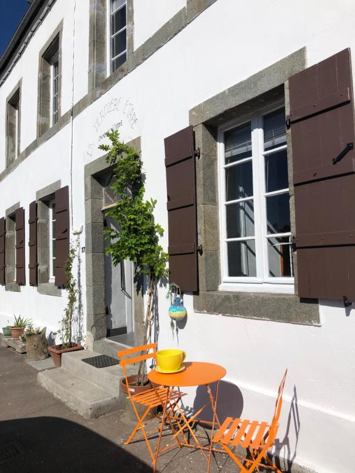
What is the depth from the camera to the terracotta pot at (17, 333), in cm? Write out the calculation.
Edge pixels: (10, 329), (24, 329)
True size across the view ~ 26.5 cm
Size in pixels = 24 - 10 = 14 px
Focal length ~ 420 px
Depth = focal length * true size / size in pixels = 420 * 26.5 / 14 = 795.0 cm
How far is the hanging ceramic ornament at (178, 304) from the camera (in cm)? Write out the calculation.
Edge pixels: (176, 284), (176, 321)
True size across the view ~ 34.8 cm
Size in pixels = 321 - 284 = 37 px
Depth = focal length * true size / size in pixels = 420 * 34.8 / 37 = 395.0 cm
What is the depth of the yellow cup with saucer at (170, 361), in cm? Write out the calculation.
Edge pixels: (155, 358), (185, 358)
True size across the view ~ 22.0 cm
Size in pixels = 185 - 155 = 30 px
Depth = focal length * true size / size in pixels = 420 * 22.0 / 30 = 308.0 cm
